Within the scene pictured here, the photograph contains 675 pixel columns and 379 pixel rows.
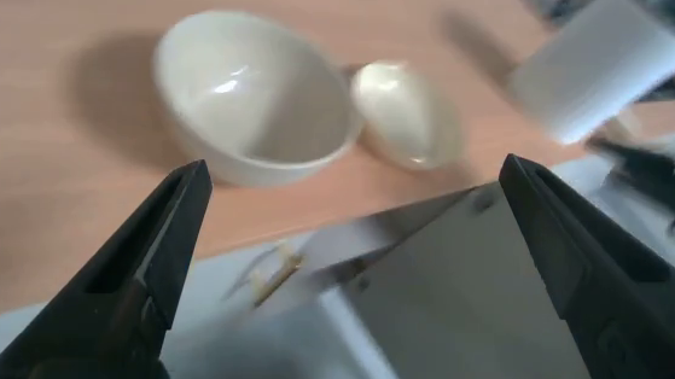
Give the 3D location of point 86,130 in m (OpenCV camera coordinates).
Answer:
(-0.165, -0.039, 0.253)

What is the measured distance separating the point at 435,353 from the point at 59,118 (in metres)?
0.775

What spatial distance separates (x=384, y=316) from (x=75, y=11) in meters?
0.784

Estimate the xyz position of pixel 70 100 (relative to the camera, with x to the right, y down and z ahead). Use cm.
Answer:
(-18.1, -6.0, 26.0)

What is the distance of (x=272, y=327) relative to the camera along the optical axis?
103.5cm

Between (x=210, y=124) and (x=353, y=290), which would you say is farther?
(x=353, y=290)

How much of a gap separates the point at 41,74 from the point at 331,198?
22.3 cm

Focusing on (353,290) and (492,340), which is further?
(353,290)

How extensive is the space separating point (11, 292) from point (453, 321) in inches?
27.65

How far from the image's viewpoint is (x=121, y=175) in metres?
0.248

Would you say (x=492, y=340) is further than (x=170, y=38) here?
Yes

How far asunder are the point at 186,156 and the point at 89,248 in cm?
8.9

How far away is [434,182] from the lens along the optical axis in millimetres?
397

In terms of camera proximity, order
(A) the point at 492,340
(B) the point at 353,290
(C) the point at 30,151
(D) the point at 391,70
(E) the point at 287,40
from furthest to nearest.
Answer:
(B) the point at 353,290, (A) the point at 492,340, (D) the point at 391,70, (E) the point at 287,40, (C) the point at 30,151

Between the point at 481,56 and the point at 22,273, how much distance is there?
2.198ft

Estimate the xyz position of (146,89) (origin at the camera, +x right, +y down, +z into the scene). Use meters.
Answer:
(-0.145, -0.076, 0.294)

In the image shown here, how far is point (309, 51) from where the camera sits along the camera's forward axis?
30.1cm

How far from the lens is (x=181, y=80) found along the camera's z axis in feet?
0.873

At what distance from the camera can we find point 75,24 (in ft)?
0.979

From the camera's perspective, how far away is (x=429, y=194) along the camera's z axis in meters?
0.384

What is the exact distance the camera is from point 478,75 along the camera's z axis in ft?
1.999

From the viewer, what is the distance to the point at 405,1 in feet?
2.122

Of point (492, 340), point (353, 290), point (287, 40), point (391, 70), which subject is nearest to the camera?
point (287, 40)
